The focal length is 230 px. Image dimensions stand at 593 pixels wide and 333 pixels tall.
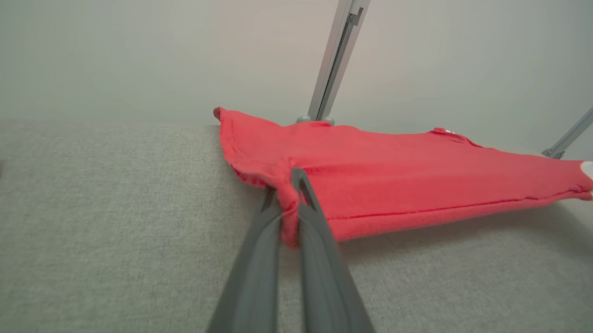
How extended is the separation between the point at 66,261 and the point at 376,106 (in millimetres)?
662

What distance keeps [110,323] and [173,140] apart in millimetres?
176

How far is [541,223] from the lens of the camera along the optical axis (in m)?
0.25

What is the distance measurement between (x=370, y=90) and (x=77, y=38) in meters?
0.64

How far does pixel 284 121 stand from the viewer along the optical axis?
23.85 inches

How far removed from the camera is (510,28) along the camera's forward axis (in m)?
0.55

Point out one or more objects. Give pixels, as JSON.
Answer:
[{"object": "garment", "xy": [418, 181]}]

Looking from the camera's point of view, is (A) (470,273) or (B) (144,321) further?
(A) (470,273)

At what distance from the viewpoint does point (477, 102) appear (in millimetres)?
690

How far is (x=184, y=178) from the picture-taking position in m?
0.20

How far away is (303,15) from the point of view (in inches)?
17.83

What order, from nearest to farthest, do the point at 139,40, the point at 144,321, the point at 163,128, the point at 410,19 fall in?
the point at 144,321 → the point at 163,128 → the point at 139,40 → the point at 410,19

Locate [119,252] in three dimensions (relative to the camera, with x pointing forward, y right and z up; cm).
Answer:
(14.1, -11.0, -5.4)

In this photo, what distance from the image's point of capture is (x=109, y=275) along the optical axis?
13.0 centimetres

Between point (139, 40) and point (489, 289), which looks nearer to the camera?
point (489, 289)

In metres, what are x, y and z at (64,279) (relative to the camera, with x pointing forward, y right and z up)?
(0.123, -0.130, -0.064)

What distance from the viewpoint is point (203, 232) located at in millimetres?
163

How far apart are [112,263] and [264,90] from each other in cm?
47.3
